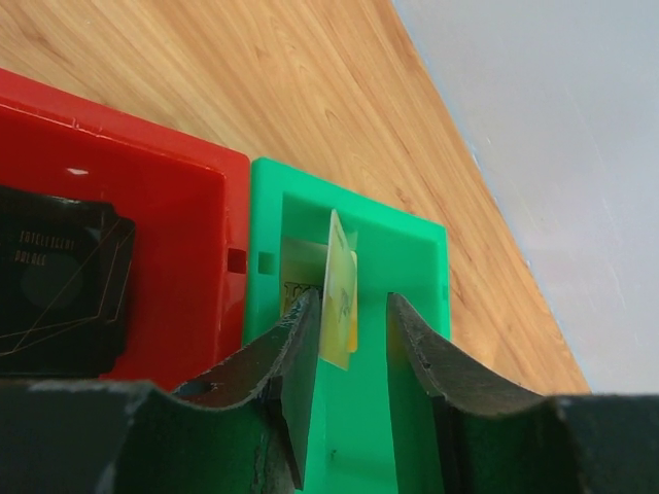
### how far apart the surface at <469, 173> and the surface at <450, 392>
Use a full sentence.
The distance from the surface at <469, 173> to the surface at <450, 392> is 15.6 in.

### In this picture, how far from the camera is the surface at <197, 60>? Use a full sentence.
The surface at <197, 60> sits 9.1 in from the camera.

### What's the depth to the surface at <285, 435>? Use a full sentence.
The depth of the surface at <285, 435> is 2.9 in.

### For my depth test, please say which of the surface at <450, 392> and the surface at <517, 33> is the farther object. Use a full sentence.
Depth comparison of the surface at <450, 392> and the surface at <517, 33>: the farther is the surface at <517, 33>.

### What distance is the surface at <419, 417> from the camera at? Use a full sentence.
The camera sees the surface at <419, 417> at a depth of 3.0 in.

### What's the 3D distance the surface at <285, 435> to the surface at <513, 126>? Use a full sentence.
The straight-line distance between the surface at <285, 435> and the surface at <513, 126> is 15.8 in.

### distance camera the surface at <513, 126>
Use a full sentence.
The z-distance from the camera to the surface at <513, 126> is 15.9 in.

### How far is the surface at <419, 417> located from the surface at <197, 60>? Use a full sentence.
The distance of the surface at <419, 417> from the surface at <197, 60> is about 8.5 in.

